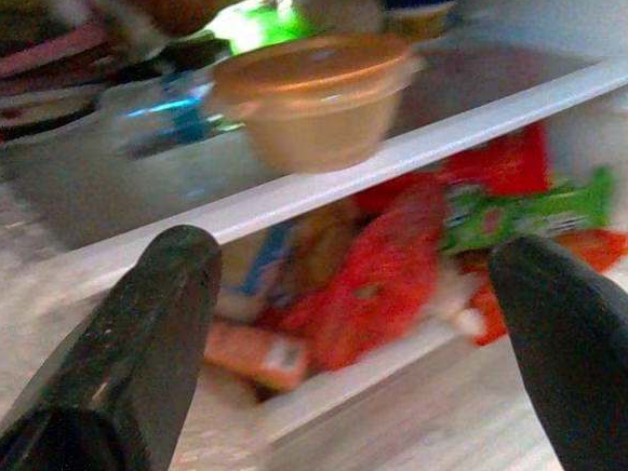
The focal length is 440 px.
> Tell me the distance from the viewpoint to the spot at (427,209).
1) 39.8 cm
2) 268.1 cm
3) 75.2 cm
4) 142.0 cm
1
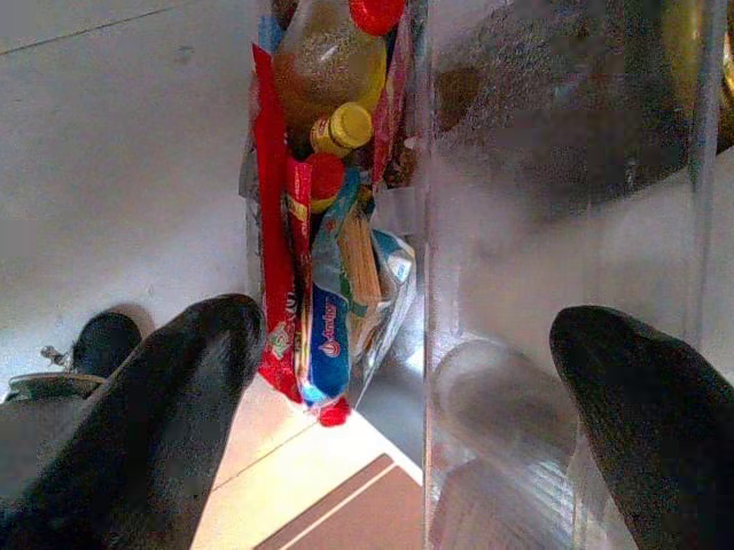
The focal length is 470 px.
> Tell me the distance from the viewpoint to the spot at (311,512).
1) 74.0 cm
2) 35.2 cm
1
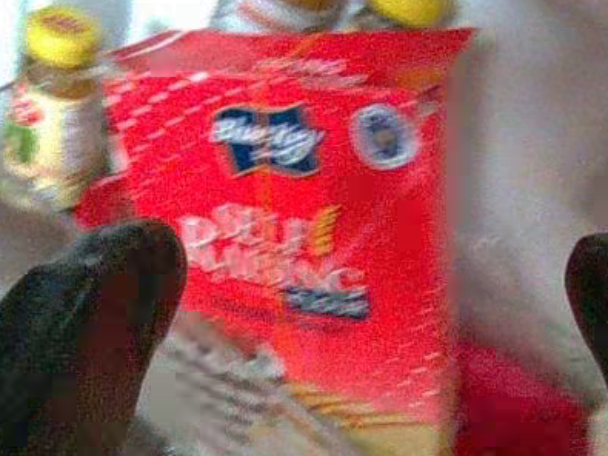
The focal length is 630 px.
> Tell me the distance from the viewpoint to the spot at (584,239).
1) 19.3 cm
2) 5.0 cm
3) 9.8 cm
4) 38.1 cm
3
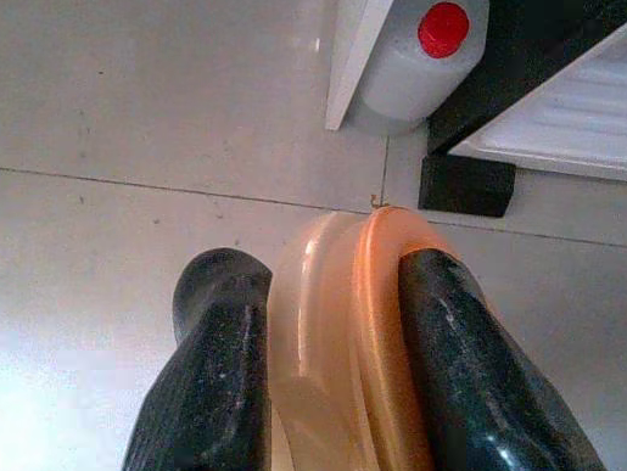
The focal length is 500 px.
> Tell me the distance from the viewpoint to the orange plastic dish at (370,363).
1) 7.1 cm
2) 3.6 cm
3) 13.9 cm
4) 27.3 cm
1
